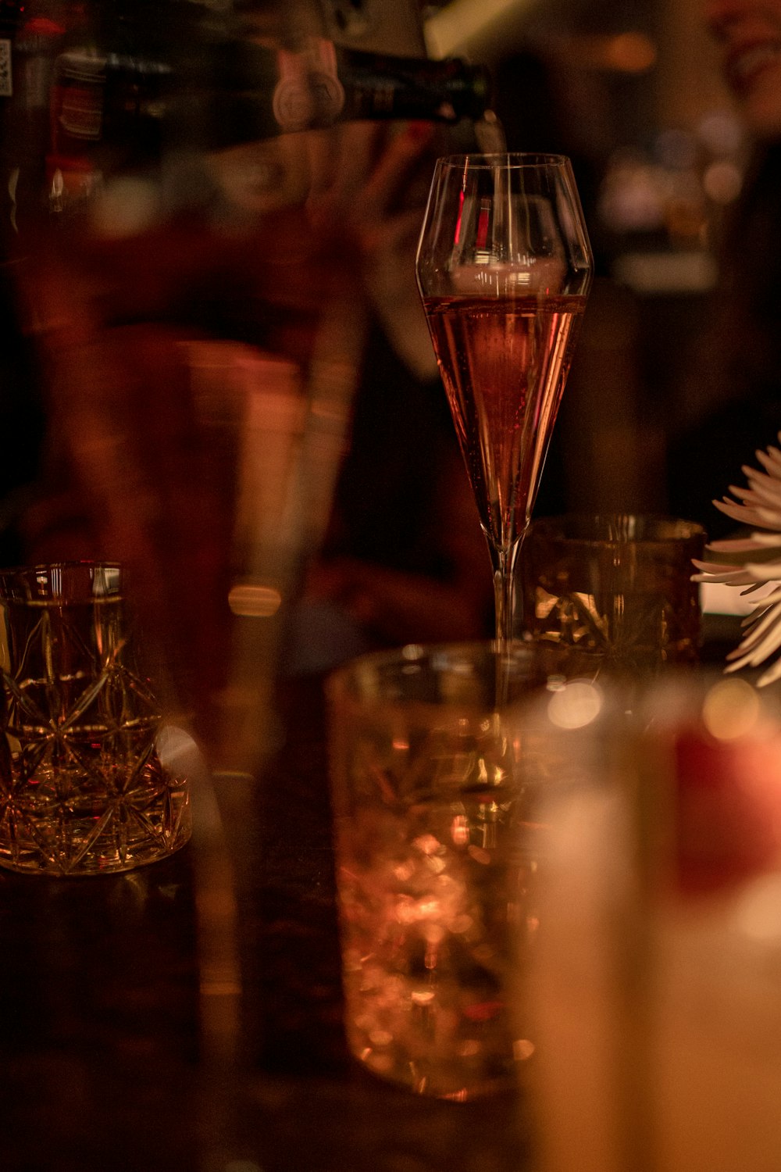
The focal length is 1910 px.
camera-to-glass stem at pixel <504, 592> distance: 31.1 inches
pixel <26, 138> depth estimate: 43.5 inches
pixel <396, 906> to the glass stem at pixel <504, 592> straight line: 9.7 inches
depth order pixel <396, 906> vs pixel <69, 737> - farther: pixel <69, 737>
